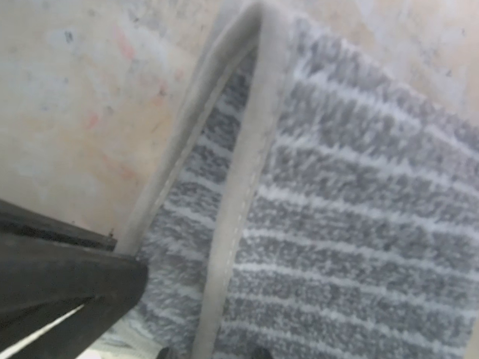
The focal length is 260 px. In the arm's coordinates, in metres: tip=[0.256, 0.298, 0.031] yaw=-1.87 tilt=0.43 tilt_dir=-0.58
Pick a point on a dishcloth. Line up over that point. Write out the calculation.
Dishcloth: at (355, 223)
Where the gripper would land: (224, 345)
Gap right in the image ≈ 0.039 m
Gap up in the image ≈ 0.046 m
Image right, in the arm's axes = (cos(yaw), sin(yaw)) = (cos(-1.87), sin(-1.87)) = (-0.295, -0.956)
Image up, in the arm's axes = (-sin(yaw), cos(yaw)) = (0.956, -0.295)
Move = gap right · image right + gap up · image up = 0.039 · (-0.295, -0.956) + 0.046 · (0.956, -0.295) = (0.032, -0.051) m
Goal = tip + move = (0.256, 0.298) + (0.032, -0.051) = (0.288, 0.247) m
Length of the move = √(0.032² + (-0.051)²) = 0.060 m
Already lined up (within 0.02 m)? 0.060 ≥ 0.02, so no
